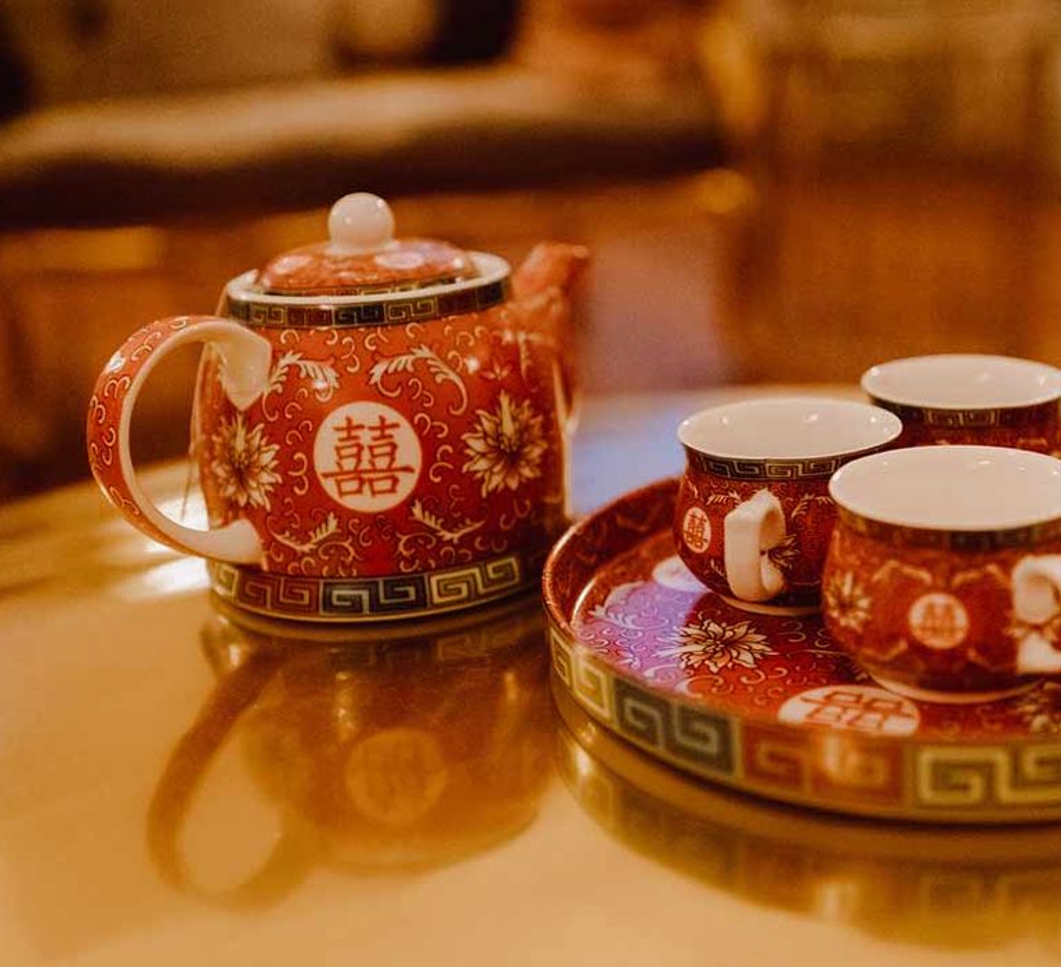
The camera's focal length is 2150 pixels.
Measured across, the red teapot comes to 16.3 centimetres.
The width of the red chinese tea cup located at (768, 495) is 6.9 centimetres.
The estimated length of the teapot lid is 7.2 centimetres.
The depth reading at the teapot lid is 74.6 centimetres.
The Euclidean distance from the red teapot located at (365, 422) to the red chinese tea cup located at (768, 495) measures 13.9 centimetres.
